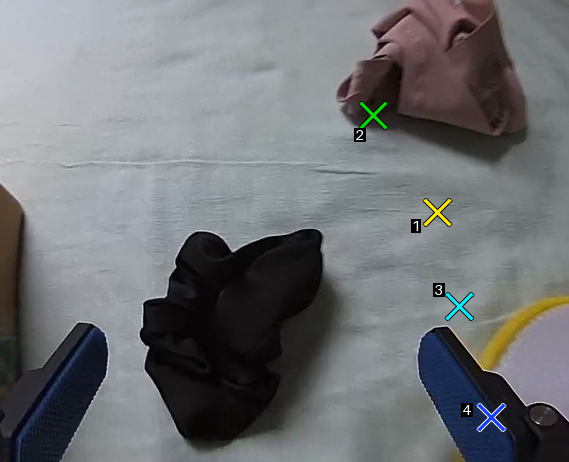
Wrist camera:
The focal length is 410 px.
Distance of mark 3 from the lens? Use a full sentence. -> The distance from the camera to mark 3 is 18.0 cm.
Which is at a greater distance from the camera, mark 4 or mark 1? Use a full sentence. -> Between mark 4 and mark 1, the more distant from the lens is mark 1.
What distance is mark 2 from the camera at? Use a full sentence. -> The scene depth at mark 2 is 21.2 cm.
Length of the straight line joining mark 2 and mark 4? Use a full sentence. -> Going straight from mark 2 to mark 4 covers 17.3 cm.
